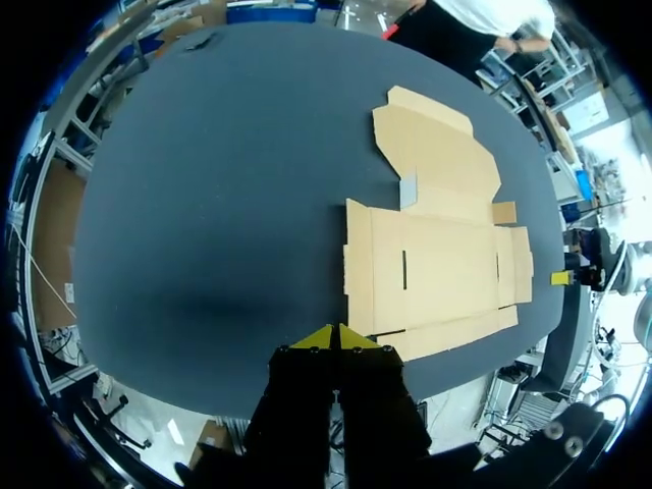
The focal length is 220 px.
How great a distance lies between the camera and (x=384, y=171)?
246mm

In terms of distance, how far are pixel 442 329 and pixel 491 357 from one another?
15.7cm

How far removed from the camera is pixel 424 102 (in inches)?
10.88

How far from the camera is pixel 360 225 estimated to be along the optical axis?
8.38 inches

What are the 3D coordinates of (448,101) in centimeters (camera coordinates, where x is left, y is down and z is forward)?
(-23.1, -30.6, 31.0)

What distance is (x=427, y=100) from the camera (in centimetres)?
27.7

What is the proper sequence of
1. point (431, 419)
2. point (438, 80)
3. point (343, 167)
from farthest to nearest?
1. point (431, 419)
2. point (438, 80)
3. point (343, 167)

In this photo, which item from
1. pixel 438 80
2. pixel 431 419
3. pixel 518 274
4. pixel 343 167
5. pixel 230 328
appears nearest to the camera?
pixel 230 328

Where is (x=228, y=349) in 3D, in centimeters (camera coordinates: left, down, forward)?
(10.9, 10.0, 18.3)

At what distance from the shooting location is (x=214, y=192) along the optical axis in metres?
0.197

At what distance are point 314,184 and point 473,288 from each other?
26.0cm

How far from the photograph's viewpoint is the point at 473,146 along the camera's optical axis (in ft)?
0.996

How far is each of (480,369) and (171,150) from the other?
555 millimetres

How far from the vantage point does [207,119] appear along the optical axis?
200mm

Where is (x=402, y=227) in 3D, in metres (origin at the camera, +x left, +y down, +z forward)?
(-0.080, -0.028, 0.243)

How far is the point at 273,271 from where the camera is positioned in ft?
0.669

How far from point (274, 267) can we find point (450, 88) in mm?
516

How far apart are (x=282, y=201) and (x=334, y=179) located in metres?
0.063

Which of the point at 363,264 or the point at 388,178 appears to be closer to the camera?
the point at 363,264

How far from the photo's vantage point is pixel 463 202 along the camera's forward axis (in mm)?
275

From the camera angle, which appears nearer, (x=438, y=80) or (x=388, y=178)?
(x=388, y=178)

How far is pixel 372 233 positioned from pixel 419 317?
0.116 meters

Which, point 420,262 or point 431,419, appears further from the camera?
point 431,419
